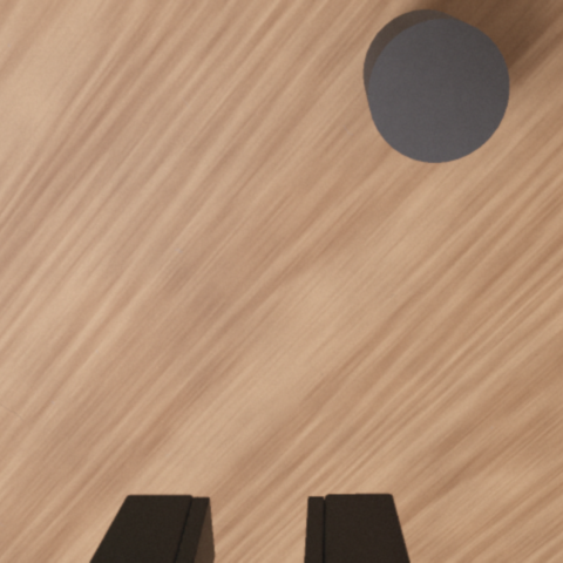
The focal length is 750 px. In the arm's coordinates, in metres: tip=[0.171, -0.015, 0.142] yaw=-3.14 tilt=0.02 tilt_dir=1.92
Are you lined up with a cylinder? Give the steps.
Cylinder: pixel (435, 86)
Going straight down, the gripper lands at: (306, 179)
Offset right in the picture: about 0.036 m
Offset up in the picture: about 0.035 m
Picture right, in the arm's axes = (cos(yaw), sin(yaw)) = (cos(-3.14), sin(-3.14)) = (-1.000, -0.002)
Picture up, in the arm's axes = (-sin(yaw), cos(yaw)) = (0.002, -1.000)
Move = offset right * picture right + offset up * picture up = 0.036 * (-1.000, -0.002) + 0.035 * (0.002, -1.000) = (-0.036, -0.035) m
Target = tip + move = (0.171, -0.015) + (-0.036, -0.035) = (0.135, -0.050) m
Length of the move = sqrt((-0.036)^2 + (-0.035)^2) = 0.050 m
Lined up (within 0.02 m)? 0.050 >= 0.02, so no
